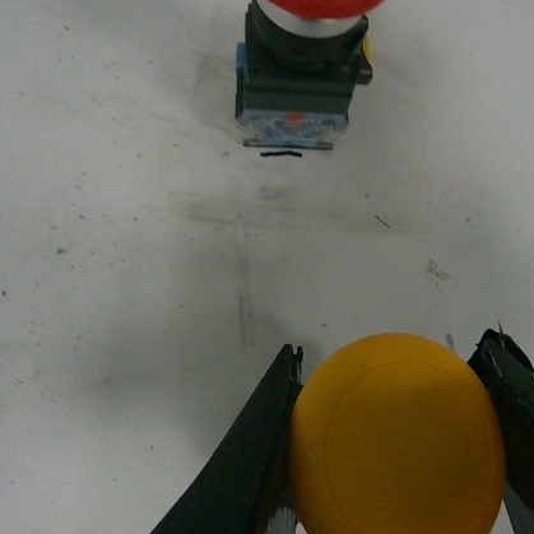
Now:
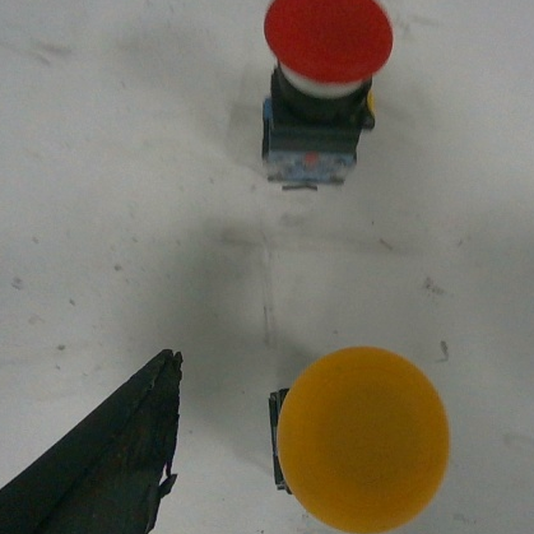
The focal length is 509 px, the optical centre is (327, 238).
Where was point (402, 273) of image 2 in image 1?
[401, 255]
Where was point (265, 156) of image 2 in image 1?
[240, 115]
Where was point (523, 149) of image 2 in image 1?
out of view
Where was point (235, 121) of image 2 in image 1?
[203, 74]
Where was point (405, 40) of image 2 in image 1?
out of view
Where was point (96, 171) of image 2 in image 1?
[33, 133]
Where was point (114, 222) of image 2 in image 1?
[55, 195]
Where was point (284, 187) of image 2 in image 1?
[263, 154]
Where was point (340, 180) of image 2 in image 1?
[329, 145]
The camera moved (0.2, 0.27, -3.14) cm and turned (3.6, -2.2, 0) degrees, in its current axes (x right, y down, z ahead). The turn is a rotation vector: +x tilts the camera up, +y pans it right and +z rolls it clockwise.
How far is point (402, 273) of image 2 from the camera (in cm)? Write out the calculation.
Same point in image 1: (401, 255)
Lens distortion: small
With the camera's turn undone = (401, 255) rotated by (-3.6, 2.2, 0) degrees = (421, 287)
Disparity in x = 421 - 402 = 19 px
Pixels from centre = 421 - 327 = 94 px
Depth = (focal length · move right - pixels from centre · move ahead) / disparity = (509 · 0.2 - 94 · (-3.14)) / 19 = (101.8 - (-295.16)) / 19 = 396.96 / 19 = 20.9 cm
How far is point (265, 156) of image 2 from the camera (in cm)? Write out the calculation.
Same point in image 1: (240, 115)
Lens distortion: small
With the camera's turn undone = (240, 115) rotated by (-3.6, 2.2, 0) degrees = (261, 149)
Disparity in y = 149 - 156 = -7 px, too small to triangulate
Estimated depth ≈ 19.5 cm
